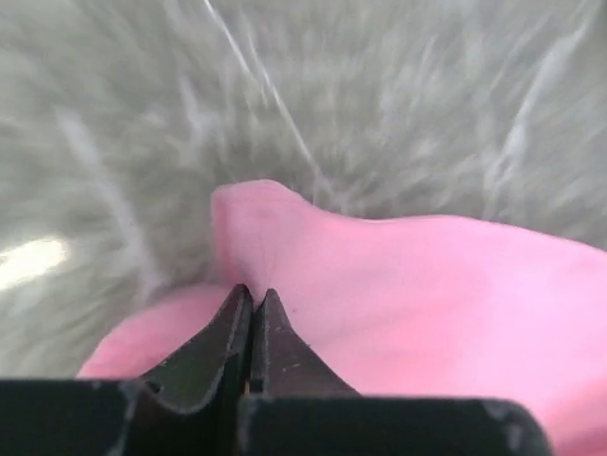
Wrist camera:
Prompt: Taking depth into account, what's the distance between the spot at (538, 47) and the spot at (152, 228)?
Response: Roughly 0.30 m

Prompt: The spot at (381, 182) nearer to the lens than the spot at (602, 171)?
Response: Yes

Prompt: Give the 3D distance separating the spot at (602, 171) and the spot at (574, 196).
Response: Roughly 0.04 m

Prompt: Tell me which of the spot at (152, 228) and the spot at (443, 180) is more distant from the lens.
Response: The spot at (443, 180)

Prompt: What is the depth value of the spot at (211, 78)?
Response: Roughly 0.28 m

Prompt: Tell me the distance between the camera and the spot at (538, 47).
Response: Roughly 0.37 m

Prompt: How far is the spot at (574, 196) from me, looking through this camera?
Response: Roughly 0.38 m

